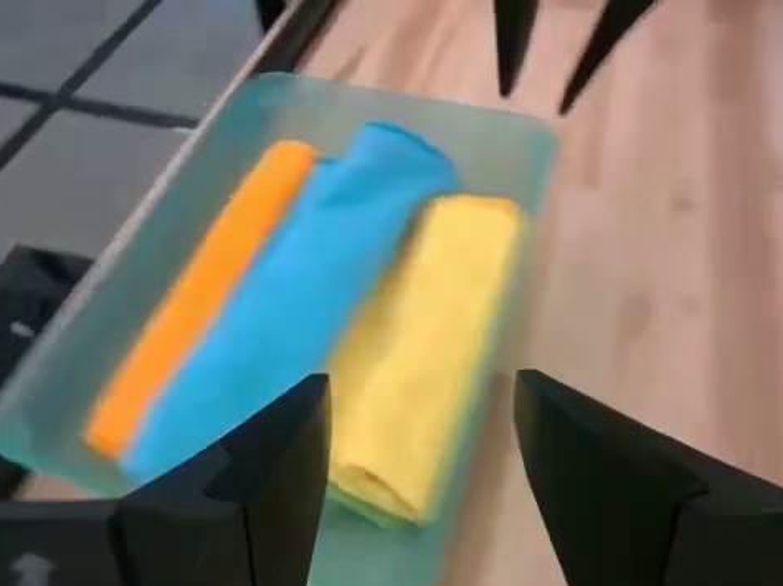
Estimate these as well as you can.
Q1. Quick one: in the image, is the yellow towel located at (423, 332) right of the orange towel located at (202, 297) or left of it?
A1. right

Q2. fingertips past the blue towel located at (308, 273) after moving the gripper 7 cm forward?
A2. no

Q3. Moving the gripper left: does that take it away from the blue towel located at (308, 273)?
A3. no

